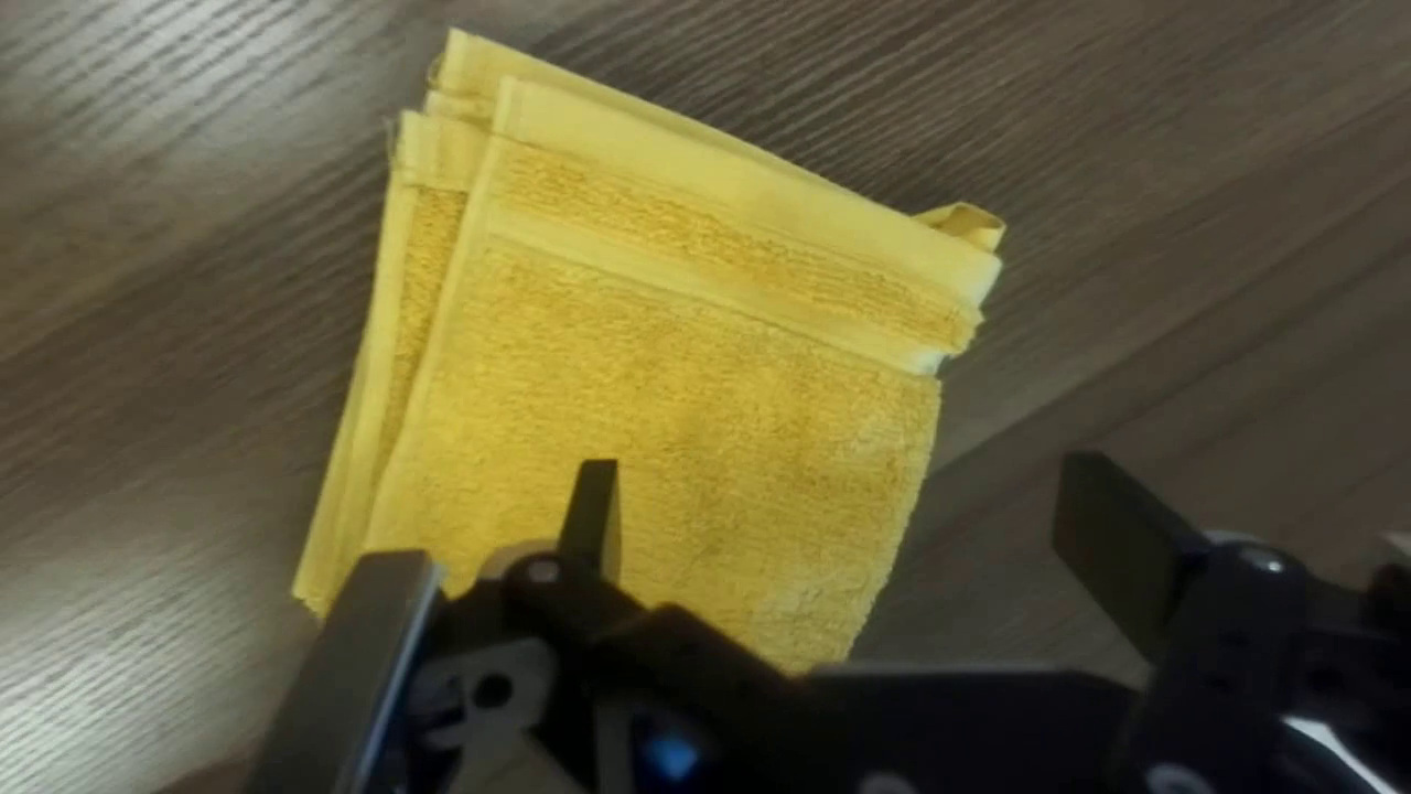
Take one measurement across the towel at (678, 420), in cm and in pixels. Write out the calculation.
Actual size ~ 16.5 cm
Opposite edges: (369, 315), (913, 500)
Size in the image = sqrt((913 - 369)**2 + (500 - 315)**2) = 575 px
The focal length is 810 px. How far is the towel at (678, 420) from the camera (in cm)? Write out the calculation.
Distance from the camera = focal length * actual size / size in the image = 810 * 16.5 / 575 = 23.2 cm
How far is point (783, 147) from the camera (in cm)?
23.7
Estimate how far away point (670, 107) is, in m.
0.229
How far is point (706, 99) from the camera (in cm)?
23.0
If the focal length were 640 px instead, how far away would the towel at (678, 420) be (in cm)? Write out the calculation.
Distance from the camera = focal length * actual size / size in the image = 640 * 16.5 / 575 = 18.4 cm
